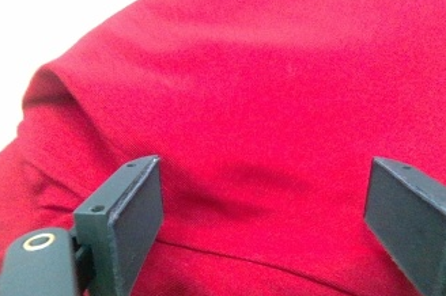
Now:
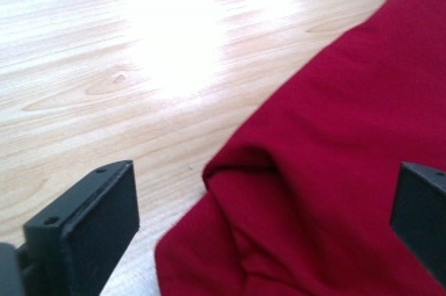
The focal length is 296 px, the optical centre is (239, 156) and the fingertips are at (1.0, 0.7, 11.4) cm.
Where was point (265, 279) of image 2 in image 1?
[58, 212]
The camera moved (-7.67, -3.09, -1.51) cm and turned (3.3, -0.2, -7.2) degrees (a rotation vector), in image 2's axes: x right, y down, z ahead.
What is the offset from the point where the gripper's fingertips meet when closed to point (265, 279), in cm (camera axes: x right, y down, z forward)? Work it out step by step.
In image 1: (58, 212)
Lens distortion: small
Without the rotation = (58, 212) rotated by (-3.3, 0.2, 7.2) degrees = (51, 206)
Shift in x = 51 - 265 = -214 px
Pixels from centre = 51 - 239 = -188 px
Depth = (focal length * move right - pixels from centre * move ahead) / shift = (296 * (-7.67) - (-188) * (-1.51)) / (-214) = (-2270.32 - 283.88) / (-214) = -2554.2 / (-214) = 11.9 cm
Right of the camera = (x - centre x) * depth / focal length = (265 - 239) * 11.9 / 296 = 1.0 cm
Down from the camera = (y - centre y) * depth / focal length = (279 - 156) * 11.9 / 296 = 4.9 cm
From the fingertips = (right, down, depth) - fingertips = (1.0, 4.9, 11.9) - (1.0, 0.7, 11.4) = (0.0, 4.2, 0.5) cm
Between the fingers? no
